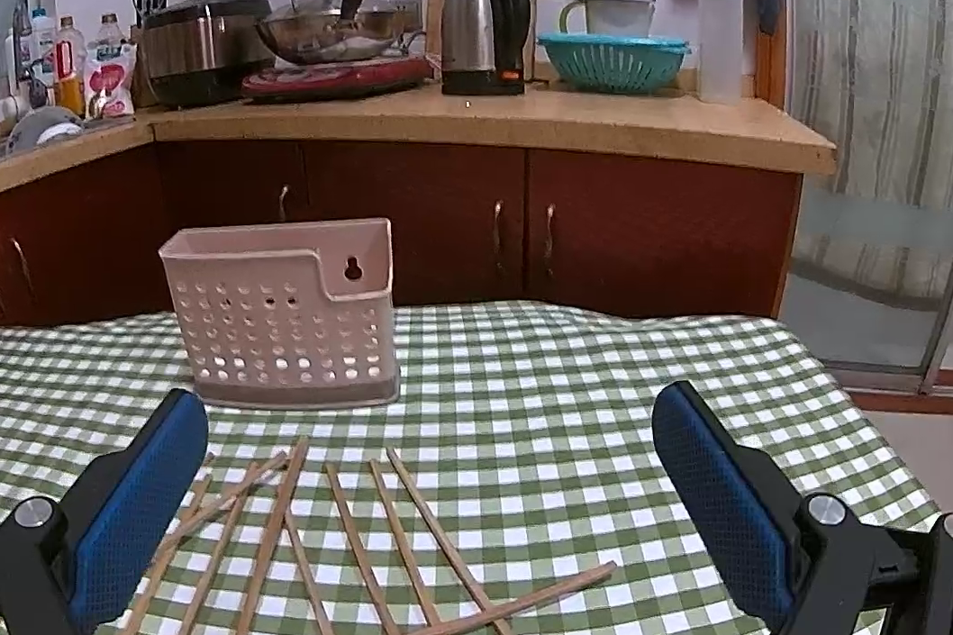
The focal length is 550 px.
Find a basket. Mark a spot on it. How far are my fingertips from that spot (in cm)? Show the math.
Where the fingertips would meet: pixel (433, 392), depth ≈ 12.9 cm
Basket: pixel (285, 310), depth ≈ 41.5 cm
Ahead = object depth - fingertip depth = 41.5 - 12.9 = 28.6 cm
Right of the fingertips ≈ -11.1 cm
Down from the fingertips ≈ 1.7 cm
Total distance = √(ahead² + right² + down²) = √(28.6² + (-11.1)² + 1.7²) = 30.7 cm
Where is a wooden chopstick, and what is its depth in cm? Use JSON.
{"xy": [350, 530], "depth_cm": 31.9}
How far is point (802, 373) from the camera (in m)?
0.44
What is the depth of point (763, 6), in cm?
88.5
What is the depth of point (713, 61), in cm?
85.8
